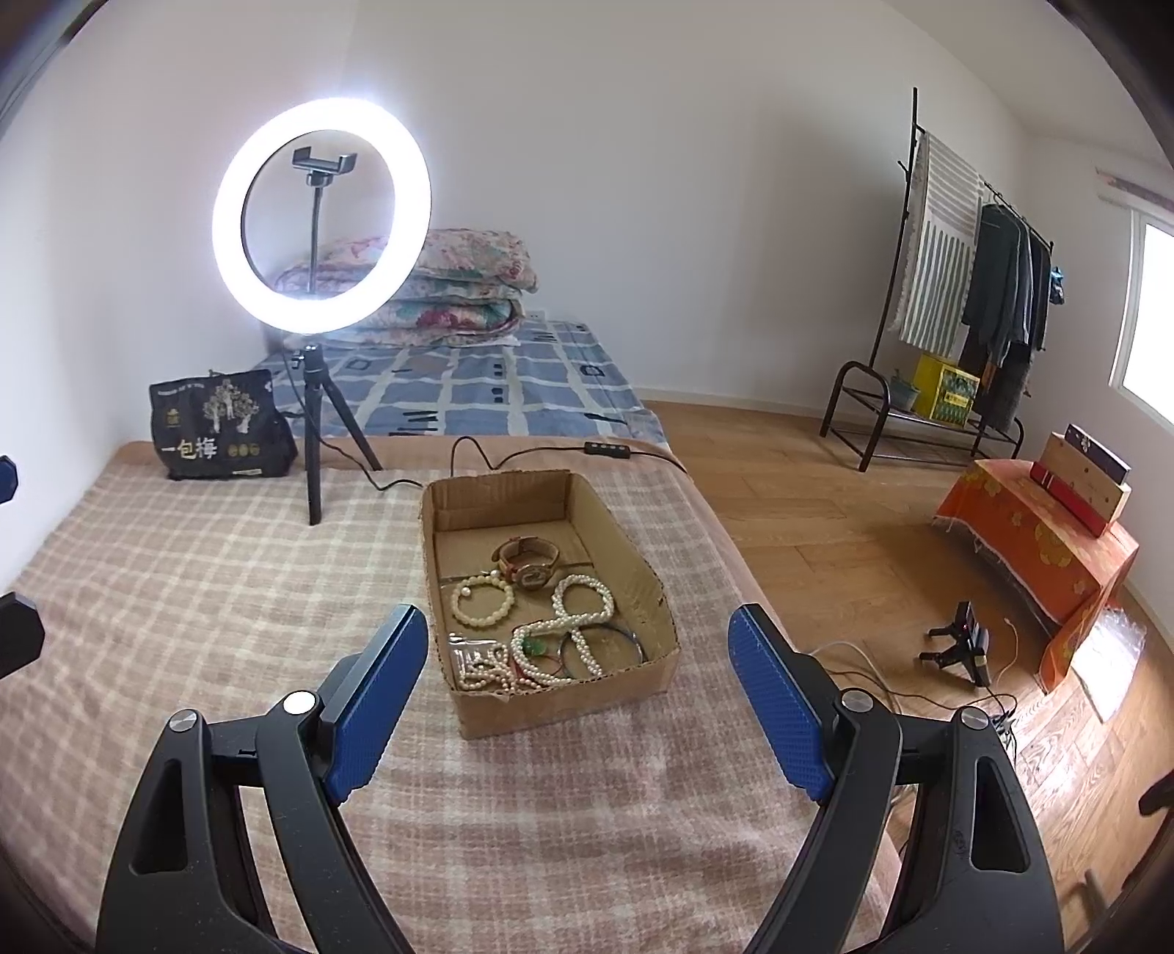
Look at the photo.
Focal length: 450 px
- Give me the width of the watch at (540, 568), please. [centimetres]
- That'd be about 6.0 cm.
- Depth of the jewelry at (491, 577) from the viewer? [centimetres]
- Maybe 41.0 cm.
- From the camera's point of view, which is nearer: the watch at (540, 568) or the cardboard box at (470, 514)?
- the watch
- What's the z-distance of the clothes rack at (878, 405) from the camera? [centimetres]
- I'd estimate 149.2 cm.
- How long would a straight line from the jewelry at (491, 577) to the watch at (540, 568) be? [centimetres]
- roughly 4.9 cm
